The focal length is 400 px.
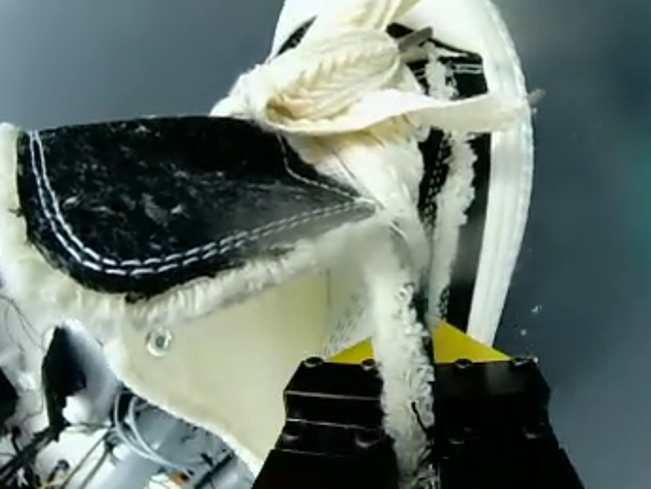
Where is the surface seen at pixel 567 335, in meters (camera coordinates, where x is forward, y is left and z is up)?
(0.254, -0.174, -0.075)

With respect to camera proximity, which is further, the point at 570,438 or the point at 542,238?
the point at 570,438

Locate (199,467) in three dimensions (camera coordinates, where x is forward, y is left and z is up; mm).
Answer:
(859, 346, -559)

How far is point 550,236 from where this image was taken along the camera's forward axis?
0.798ft

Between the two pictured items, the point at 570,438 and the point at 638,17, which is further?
the point at 570,438

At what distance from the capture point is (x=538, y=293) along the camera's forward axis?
9.91 inches

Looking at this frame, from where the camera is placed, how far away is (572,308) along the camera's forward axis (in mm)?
250

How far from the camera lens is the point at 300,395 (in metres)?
0.092

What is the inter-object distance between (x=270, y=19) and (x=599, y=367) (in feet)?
1.197

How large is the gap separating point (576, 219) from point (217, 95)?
0.268 metres

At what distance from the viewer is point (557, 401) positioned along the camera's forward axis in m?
0.266

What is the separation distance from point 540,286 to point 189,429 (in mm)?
1100

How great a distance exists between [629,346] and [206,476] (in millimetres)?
1035

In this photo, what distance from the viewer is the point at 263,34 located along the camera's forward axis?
250mm

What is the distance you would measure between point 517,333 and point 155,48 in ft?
1.135

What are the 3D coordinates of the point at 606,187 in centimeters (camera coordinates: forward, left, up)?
(22.9, -19.6, 3.5)

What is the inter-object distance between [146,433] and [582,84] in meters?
1.148

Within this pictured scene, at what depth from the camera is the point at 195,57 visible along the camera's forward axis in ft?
0.856

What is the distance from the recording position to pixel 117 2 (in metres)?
0.265

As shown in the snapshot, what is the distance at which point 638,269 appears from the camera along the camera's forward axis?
235 millimetres
